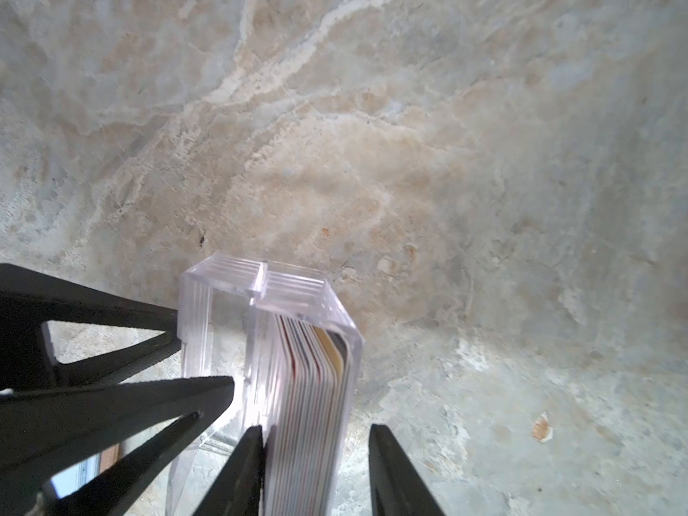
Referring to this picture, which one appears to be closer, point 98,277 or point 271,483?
point 271,483

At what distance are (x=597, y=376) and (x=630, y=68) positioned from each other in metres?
0.108

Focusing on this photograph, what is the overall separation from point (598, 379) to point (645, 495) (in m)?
0.049

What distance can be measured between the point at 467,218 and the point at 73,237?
0.701ft

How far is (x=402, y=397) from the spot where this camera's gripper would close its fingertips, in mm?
60

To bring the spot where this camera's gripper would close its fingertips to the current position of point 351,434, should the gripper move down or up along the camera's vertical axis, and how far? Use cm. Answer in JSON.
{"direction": "down", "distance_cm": 2.7}

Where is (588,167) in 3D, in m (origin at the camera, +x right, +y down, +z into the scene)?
(0.091, -0.031, 0.121)

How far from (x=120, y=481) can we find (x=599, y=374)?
7.32 inches

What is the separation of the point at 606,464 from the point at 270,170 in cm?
18.8

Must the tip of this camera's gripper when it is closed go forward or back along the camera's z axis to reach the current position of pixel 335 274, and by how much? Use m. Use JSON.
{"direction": "forward", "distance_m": 0.047}

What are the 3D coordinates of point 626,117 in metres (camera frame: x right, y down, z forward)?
(0.101, -0.047, 0.119)

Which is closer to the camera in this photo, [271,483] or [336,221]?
[271,483]

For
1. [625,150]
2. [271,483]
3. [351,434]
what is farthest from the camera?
[351,434]

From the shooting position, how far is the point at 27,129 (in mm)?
157

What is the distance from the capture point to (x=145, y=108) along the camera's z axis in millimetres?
146

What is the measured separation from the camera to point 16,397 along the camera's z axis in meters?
0.060

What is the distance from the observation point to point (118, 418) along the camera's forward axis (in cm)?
7.4

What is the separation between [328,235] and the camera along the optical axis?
13.7 centimetres

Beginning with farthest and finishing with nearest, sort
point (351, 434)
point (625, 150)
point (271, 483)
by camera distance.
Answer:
point (351, 434) > point (625, 150) > point (271, 483)

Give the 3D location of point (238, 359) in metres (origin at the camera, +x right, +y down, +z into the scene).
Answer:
(-0.057, 0.051, 0.147)

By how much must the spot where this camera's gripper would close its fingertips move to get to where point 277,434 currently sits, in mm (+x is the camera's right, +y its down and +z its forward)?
(-8, -12, -15)

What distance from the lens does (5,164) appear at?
0.530ft

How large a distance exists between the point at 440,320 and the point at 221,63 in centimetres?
15.1

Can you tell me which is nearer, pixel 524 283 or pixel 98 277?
pixel 524 283

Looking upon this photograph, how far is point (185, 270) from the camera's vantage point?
149 mm

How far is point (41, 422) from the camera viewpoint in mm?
60

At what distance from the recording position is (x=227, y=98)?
13.9 centimetres
